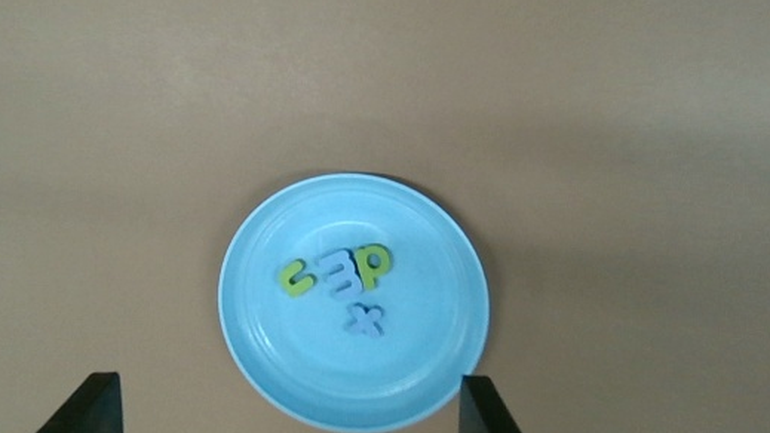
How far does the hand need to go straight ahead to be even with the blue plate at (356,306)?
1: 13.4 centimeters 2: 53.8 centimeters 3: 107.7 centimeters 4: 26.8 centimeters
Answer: 4
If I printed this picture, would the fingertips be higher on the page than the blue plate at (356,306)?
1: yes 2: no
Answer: 2
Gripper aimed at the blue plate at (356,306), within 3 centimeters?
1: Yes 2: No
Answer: 2
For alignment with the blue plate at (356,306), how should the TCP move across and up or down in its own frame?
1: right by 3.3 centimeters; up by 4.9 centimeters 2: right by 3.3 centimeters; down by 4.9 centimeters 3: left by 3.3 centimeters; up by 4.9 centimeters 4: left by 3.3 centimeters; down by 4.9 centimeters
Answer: 2
